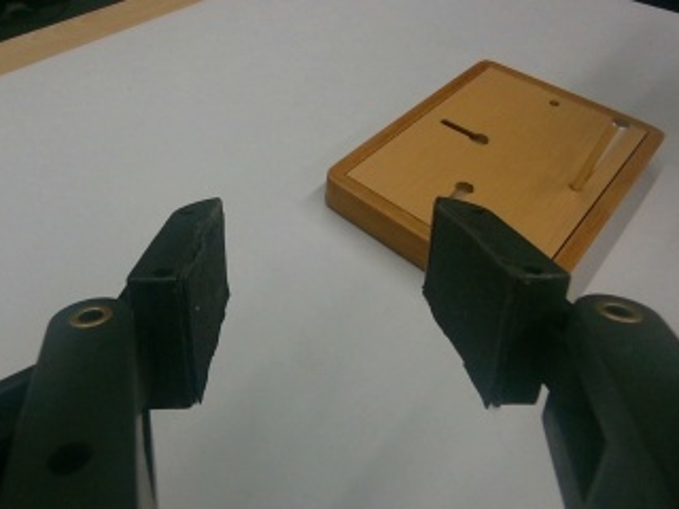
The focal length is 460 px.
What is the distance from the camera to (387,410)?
0.606 feet

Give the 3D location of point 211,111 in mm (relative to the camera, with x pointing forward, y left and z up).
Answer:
(302, 86, 96)

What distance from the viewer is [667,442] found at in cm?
5.5

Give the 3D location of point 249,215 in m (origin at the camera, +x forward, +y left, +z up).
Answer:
(0.244, 0.049, 0.021)

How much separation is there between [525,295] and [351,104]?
26.5cm

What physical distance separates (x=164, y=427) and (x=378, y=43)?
13.03 inches

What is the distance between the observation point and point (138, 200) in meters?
0.244

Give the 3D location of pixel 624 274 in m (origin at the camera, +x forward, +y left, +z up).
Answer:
(0.242, -0.142, -0.010)

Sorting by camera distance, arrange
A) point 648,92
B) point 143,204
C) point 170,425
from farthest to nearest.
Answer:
1. point 648,92
2. point 143,204
3. point 170,425

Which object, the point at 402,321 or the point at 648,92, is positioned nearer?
the point at 402,321

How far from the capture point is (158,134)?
281mm

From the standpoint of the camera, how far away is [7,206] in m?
0.233

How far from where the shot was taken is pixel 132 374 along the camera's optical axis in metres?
0.062

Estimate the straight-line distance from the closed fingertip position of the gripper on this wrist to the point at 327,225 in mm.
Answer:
137

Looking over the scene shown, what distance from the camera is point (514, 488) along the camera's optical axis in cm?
17.1

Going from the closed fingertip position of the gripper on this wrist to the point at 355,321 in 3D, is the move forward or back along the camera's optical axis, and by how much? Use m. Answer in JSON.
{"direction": "forward", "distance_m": 0.101}

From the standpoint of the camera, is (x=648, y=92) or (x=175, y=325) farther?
(x=648, y=92)

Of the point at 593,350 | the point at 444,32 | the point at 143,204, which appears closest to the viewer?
the point at 593,350

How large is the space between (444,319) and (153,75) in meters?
0.308

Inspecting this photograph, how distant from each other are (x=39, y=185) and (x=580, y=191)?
293mm

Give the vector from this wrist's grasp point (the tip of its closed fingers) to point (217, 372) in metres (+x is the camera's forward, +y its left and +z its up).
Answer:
(0.079, 0.046, -0.053)

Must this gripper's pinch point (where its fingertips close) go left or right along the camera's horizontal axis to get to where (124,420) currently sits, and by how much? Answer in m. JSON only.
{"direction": "left", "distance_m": 0.022}

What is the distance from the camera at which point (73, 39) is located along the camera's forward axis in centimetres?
35.8

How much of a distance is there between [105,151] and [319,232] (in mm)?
143

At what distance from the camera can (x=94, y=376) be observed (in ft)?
0.200

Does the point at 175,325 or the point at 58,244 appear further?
the point at 58,244

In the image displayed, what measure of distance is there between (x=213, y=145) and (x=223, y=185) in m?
0.038
